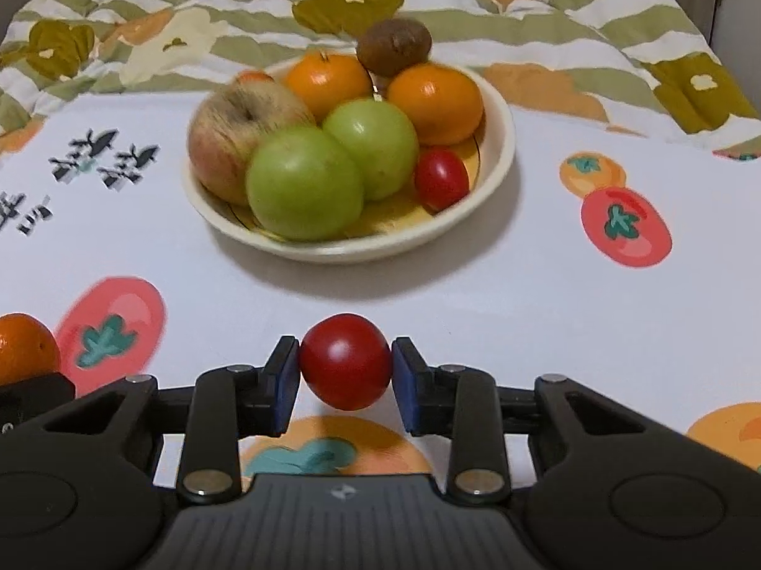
foreground pick, the small red tomato at (346, 365) vs the kiwi:
The small red tomato
